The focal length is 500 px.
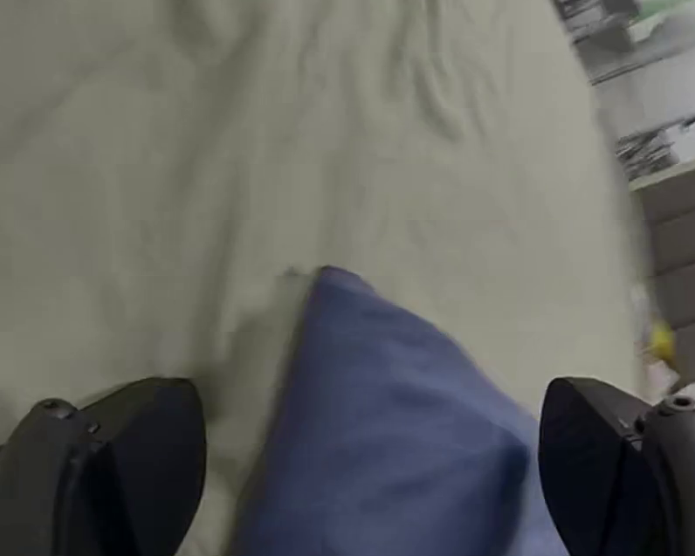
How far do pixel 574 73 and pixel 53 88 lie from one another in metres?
0.940

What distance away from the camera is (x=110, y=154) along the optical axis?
98 mm

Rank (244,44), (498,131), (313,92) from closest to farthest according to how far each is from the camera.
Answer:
(244,44), (313,92), (498,131)

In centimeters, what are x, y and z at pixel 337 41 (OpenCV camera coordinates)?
(-0.5, -8.8, 17.0)

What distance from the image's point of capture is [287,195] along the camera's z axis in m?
0.138

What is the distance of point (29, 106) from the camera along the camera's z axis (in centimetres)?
8.2

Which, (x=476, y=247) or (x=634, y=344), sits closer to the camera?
(x=476, y=247)

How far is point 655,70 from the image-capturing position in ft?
9.296

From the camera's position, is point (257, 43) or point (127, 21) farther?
point (257, 43)

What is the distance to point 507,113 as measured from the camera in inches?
13.18

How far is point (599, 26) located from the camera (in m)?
3.567

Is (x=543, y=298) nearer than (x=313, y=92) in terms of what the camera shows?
No

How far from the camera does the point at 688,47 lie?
2.752 m

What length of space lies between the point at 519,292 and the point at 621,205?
2.410ft

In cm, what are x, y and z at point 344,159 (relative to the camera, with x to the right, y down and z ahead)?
(-0.1, -3.9, 16.1)

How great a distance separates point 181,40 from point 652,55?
3.985 metres

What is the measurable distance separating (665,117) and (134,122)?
317.0cm

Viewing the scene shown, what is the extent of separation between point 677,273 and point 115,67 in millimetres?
1262

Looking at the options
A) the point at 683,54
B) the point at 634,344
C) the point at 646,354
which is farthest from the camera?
the point at 683,54

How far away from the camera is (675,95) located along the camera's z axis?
251.1 cm

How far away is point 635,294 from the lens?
2.481 ft

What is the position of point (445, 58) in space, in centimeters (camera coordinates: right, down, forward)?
(5.5, -12.2, 25.5)

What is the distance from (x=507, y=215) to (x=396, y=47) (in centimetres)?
12.7
